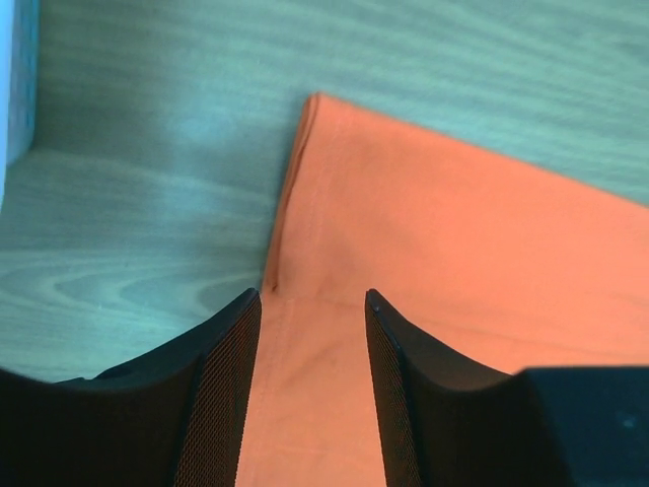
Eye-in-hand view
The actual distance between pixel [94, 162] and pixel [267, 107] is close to 0.082 metres.
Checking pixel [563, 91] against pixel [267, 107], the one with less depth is pixel [267, 107].
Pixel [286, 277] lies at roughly 0.205 metres from the camera.
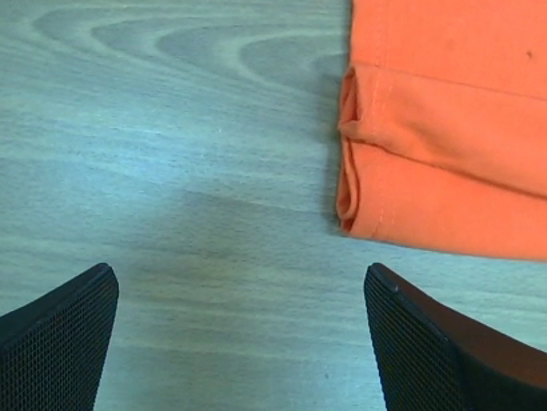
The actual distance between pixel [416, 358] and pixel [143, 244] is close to 0.149 metres.
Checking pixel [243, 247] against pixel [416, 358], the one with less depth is pixel [416, 358].
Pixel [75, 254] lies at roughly 0.220 metres from the camera.
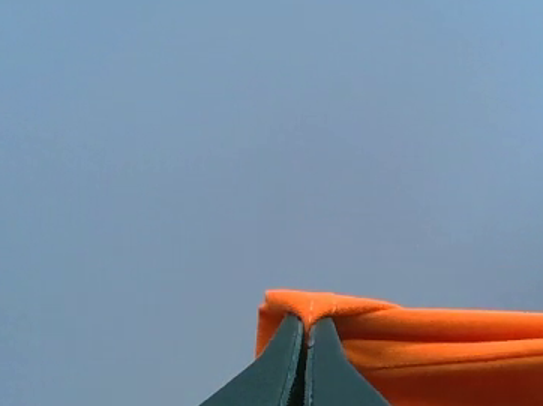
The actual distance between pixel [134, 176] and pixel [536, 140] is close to 0.525 metres.
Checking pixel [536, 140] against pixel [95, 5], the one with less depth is pixel [95, 5].
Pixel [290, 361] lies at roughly 0.105 metres from the camera.
